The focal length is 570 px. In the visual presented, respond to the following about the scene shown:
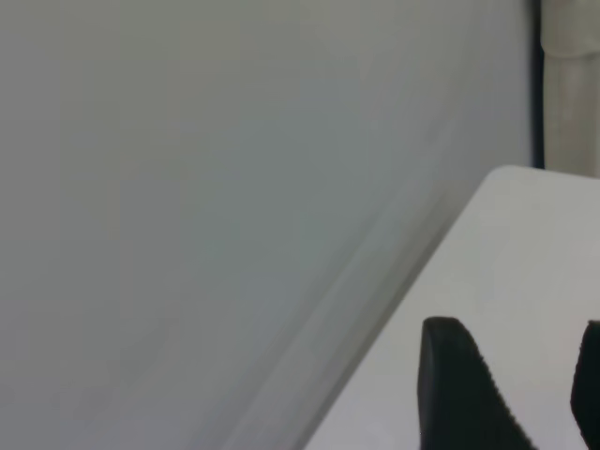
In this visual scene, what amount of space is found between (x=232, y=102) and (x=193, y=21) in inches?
3.08

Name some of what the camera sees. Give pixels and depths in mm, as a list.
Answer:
- pale wall (187, 187): 502 mm

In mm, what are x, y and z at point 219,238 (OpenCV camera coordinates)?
(-82, 6, 547)

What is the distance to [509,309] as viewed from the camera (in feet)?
2.233

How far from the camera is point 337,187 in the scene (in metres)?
0.671

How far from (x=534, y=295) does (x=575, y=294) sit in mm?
43

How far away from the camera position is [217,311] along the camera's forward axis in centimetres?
57.0

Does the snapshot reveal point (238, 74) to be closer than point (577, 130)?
Yes

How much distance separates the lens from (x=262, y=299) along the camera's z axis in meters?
0.619

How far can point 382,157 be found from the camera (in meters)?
0.730

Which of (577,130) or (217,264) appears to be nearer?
(217,264)

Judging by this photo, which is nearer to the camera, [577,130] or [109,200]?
[109,200]

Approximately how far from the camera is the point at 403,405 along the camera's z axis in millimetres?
633

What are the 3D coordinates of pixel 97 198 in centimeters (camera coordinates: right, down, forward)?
(-15.8, -2.6, 43.8)

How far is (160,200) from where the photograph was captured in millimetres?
483

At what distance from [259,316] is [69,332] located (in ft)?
0.714

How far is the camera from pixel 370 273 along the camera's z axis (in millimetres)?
779

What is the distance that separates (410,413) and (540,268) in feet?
0.811
